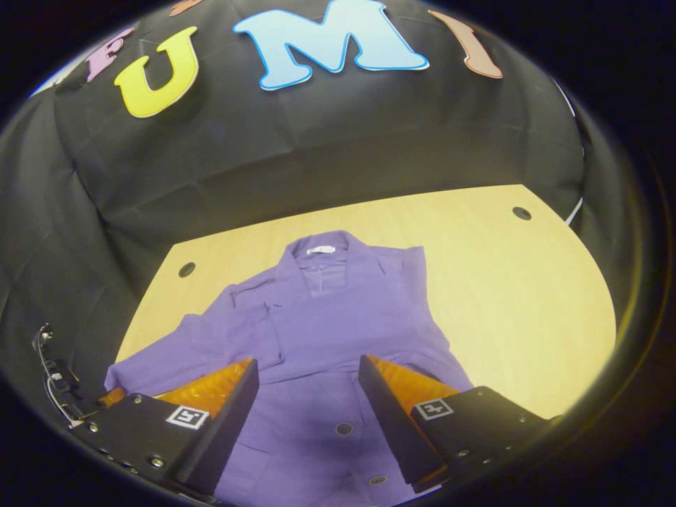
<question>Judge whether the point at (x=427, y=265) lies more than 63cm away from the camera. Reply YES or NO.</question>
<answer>NO</answer>
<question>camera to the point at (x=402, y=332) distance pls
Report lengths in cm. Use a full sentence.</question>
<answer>The camera sees the point at (x=402, y=332) at a depth of 26.4cm.</answer>
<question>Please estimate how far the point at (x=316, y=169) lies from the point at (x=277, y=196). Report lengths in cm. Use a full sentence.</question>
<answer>The segment joining the point at (x=316, y=169) and the point at (x=277, y=196) has a length of 13.0cm.</answer>
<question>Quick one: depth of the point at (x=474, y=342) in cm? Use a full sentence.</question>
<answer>Seen from the camera, the point at (x=474, y=342) lies at a depth of 25.4cm.</answer>
